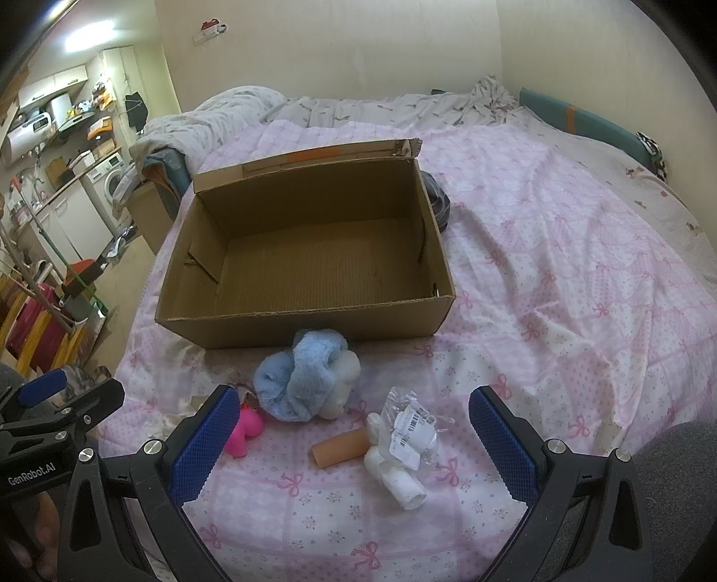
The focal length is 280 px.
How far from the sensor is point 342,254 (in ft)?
1.160

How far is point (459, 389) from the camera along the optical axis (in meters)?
0.224

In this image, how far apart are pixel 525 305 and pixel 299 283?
0.935 ft

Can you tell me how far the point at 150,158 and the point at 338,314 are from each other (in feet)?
2.009

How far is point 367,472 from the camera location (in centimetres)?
19.8

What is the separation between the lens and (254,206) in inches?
13.12

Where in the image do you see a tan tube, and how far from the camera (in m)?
(339,450), 0.209 m

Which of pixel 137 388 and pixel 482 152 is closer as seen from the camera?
pixel 137 388

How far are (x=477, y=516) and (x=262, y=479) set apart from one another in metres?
0.182

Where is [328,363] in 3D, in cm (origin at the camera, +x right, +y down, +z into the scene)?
(-2.1, 4.0, 20.7)

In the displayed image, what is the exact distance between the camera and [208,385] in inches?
10.38

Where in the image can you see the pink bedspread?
(560, 291)

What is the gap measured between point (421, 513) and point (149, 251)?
2130mm

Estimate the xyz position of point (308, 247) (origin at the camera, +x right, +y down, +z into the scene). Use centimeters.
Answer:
(-6.5, -8.6, 36.5)

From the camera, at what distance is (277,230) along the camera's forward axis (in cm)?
38.3

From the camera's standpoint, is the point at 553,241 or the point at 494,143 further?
the point at 494,143

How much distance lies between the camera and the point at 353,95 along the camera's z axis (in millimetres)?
1293

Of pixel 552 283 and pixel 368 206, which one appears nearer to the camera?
pixel 552 283

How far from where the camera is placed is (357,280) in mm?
335
